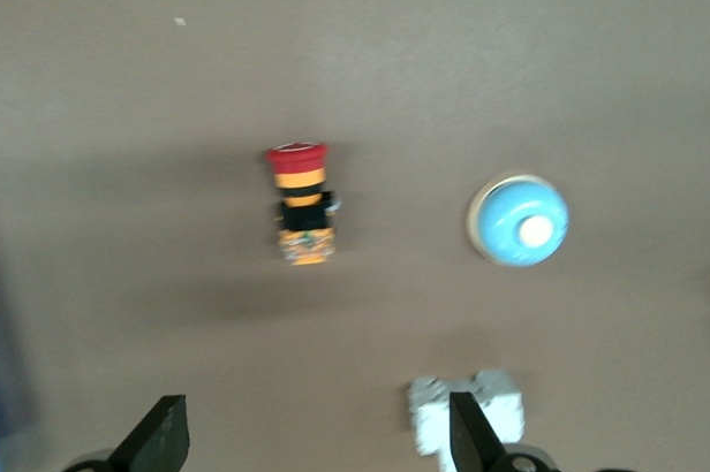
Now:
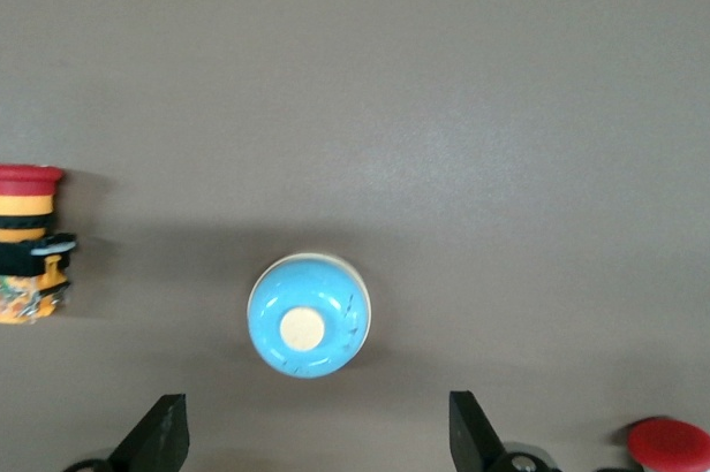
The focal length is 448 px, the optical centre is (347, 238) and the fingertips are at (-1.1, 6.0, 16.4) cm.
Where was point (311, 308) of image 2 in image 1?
[539, 215]
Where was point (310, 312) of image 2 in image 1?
[539, 218]
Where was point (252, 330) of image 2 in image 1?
[488, 240]
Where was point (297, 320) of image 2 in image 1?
[531, 226]
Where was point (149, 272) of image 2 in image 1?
[391, 210]
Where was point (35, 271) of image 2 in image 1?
[328, 224]
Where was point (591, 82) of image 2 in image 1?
out of view
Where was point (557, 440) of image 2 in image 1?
[691, 278]
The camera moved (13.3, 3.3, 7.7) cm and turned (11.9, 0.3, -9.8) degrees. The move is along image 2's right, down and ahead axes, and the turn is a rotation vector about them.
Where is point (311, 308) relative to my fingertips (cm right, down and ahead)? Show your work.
Match in image 1: (539, 215)
Lens distortion: small
Without the rotation = (539, 215) rotated by (-11.9, -0.3, 9.8) degrees = (533, 342)
Disparity in x = 533 - 311 = 222 px
Pixels from centre = 533 - 347 = 186 px
Depth = (focal length * move right - pixels from centre * move ahead) / disparity = (448 * 13.3 - 186 * 7.7) / 222 = (5958.4 - 1432.2) / 222 = 4526.2 / 222 = 20.4 cm
Right of the camera = (x - centre x) * depth / focal length = (311 - 347) * 20.4 / 448 = -1.6 cm
Down from the camera = (y - centre y) * depth / focal length = (308 - 238) * 20.4 / 448 = 3.2 cm
Offset = (right, down, depth) - fingertips = (-1.6, 3.2, 20.4) - (-1.1, 6.0, 16.4) = (-0.5, -2.8, 4.0) cm
Would the fingertips close on that exact spot? no
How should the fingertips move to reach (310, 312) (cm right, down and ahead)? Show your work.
Match in image 1: (539, 218)
Lens distortion: small
Without the rotation = (539, 218) rotated by (-11.9, -0.3, 9.8) degrees = (533, 345)
Disparity in x = 533 - 310 = 223 px
Pixels from centre = 533 - 347 = 186 px
Depth = (focal length * move right - pixels from centre * move ahead) / disparity = (448 * 13.3 - 186 * 7.7) / 223 = (5958.4 - 1432.2) / 223 = 4526.2 / 223 = 20.3 cm
Right of the camera = (x - centre x) * depth / focal length = (310 - 347) * 20.3 / 448 = -1.7 cm
Down from the camera = (y - centre y) * depth / focal length = (312 - 238) * 20.3 / 448 = 3.4 cm
Offset = (right, down, depth) - fingertips = (-1.7, 3.4, 20.3) - (-1.1, 6.0, 16.4) = (-0.6, -2.6, 3.9) cm
Would the fingertips close on that exact spot? no
